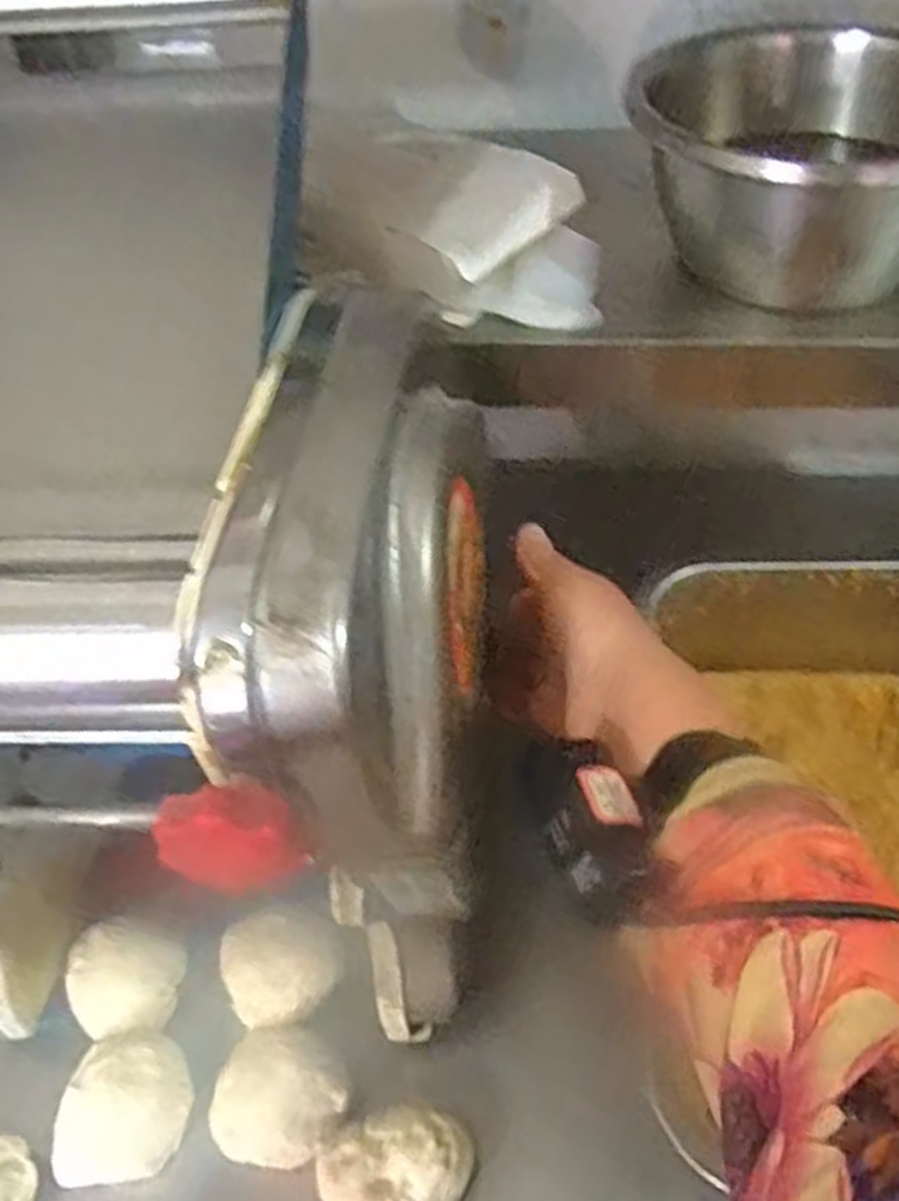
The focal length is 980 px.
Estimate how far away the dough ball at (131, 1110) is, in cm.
52.6
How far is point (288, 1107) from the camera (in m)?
0.503
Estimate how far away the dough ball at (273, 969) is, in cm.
56.5
